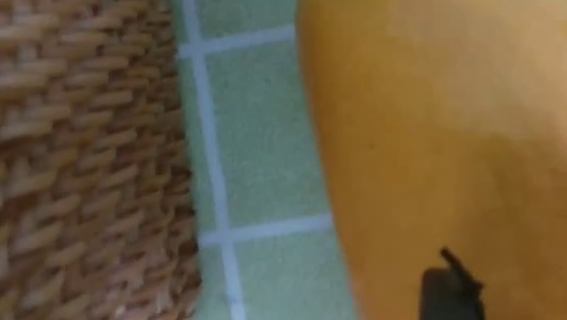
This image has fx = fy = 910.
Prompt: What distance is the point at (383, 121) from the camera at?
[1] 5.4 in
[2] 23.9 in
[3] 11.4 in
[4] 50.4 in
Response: 1

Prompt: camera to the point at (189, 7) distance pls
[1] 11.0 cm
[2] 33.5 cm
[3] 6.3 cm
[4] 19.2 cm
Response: 4

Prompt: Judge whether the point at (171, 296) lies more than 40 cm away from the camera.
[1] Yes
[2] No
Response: 2

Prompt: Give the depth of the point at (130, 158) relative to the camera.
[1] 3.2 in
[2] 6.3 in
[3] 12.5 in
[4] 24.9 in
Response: 2

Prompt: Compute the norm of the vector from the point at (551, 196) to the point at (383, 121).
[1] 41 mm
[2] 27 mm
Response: 2

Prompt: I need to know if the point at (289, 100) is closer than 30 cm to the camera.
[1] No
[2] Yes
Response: 2

